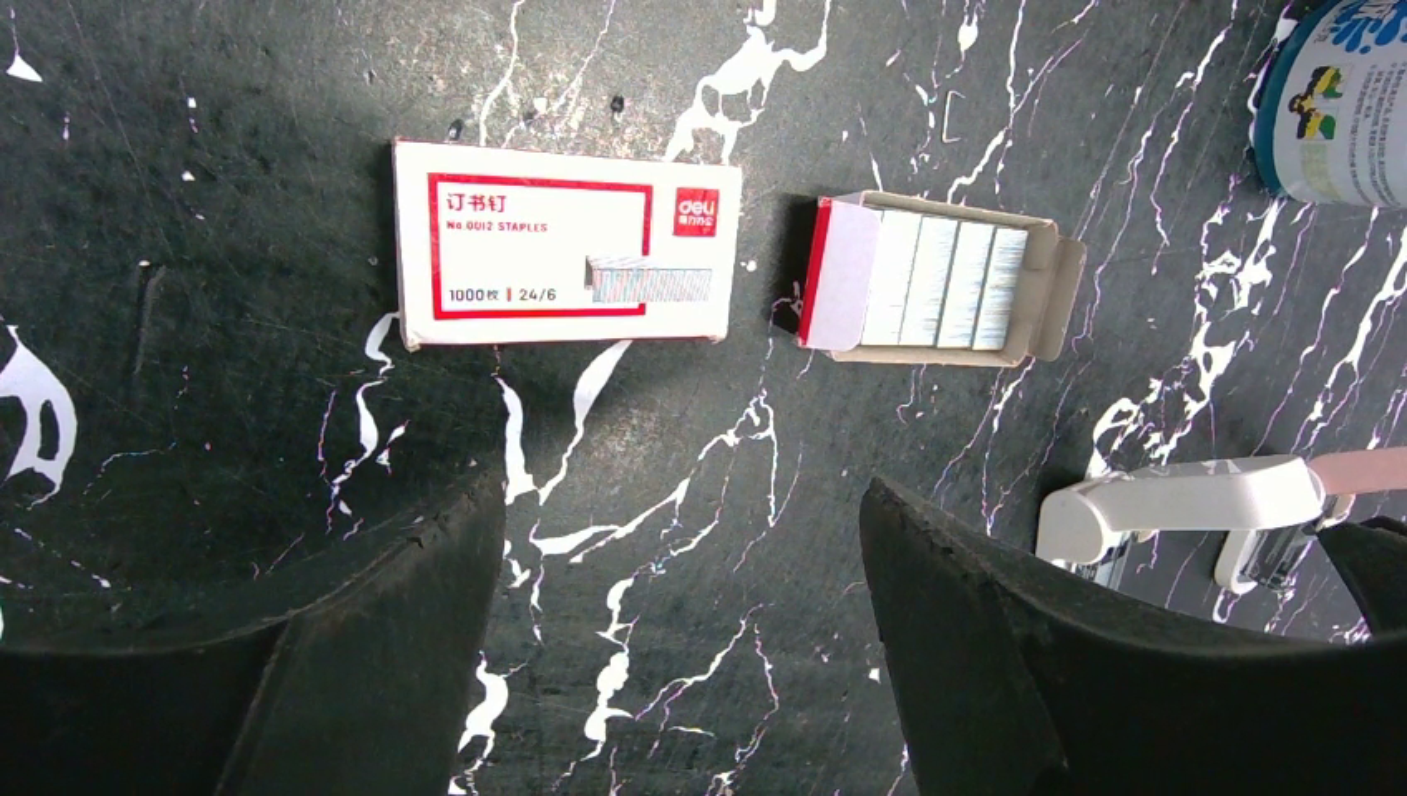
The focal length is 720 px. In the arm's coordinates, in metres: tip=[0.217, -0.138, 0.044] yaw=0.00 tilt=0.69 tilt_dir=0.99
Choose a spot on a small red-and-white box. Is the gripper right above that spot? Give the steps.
Small red-and-white box: pixel (564, 247)
Going straight down, the gripper lands at: (626, 439)
Offset right in the image ≈ -0.018 m
Offset up in the image ≈ 0.048 m
Image right, in the arm's axes = (cos(yaw), sin(yaw)) = (cos(0.00), sin(0.00)) = (1.000, 0.000)
Image up, in the arm's axes = (-sin(yaw), cos(yaw)) = (0.000, 1.000)
Move = offset right × image right + offset up × image up = -0.018 × (1.000, 0.000) + 0.048 × (0.000, 1.000) = (-0.018, 0.048) m
Goal = tip + move = (0.217, -0.138) + (-0.018, 0.048) = (0.199, -0.090) m
Distance to move = √((-0.018)² + 0.048²) = 0.051 m
Lined up (within 0.02 m)? 0.051 ≥ 0.02, so no
